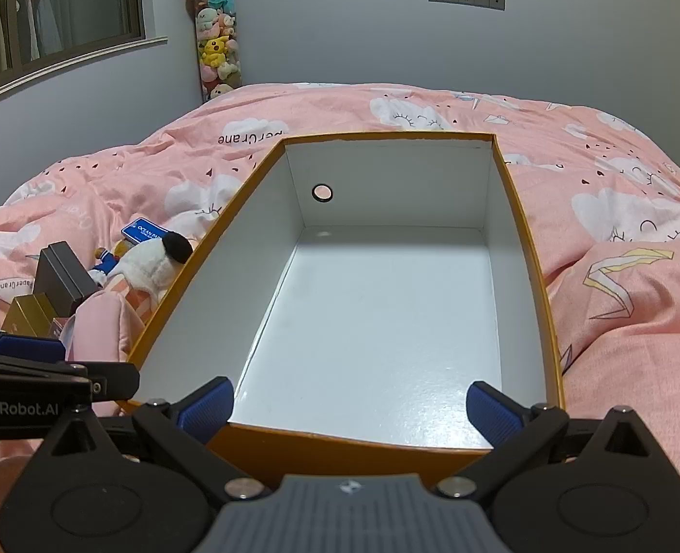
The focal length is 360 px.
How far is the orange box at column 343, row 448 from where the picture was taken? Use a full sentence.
The distance from the camera to the orange box at column 343, row 448 comes out to 5.1 inches.
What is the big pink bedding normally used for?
It is normally used to keep someone warm while they sleep.
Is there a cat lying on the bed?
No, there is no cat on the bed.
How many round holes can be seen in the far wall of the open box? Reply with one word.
One
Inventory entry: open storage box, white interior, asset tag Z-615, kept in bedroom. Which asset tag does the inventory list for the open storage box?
The inventory lists the asset tag as Z-615.
